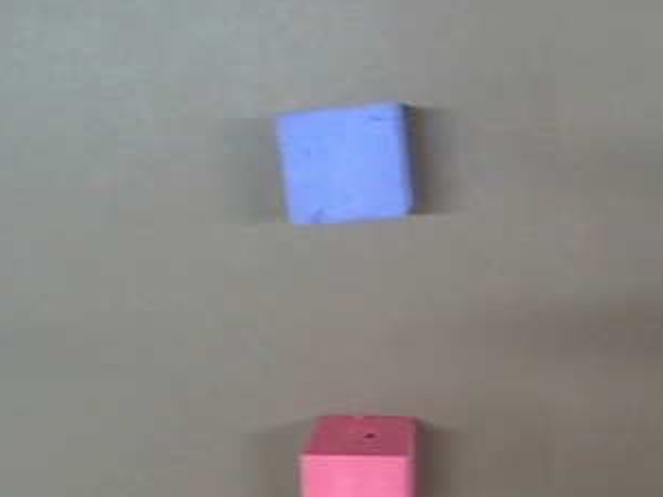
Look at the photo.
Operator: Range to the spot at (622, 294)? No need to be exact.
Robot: It's about 0.50 m away.
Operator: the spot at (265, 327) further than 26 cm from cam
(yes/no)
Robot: yes
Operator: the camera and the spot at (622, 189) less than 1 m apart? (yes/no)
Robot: yes
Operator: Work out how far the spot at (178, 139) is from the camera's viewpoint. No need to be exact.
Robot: The spot at (178, 139) sits about 0.52 m away.
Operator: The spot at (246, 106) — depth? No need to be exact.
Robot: The depth is 0.51 m.
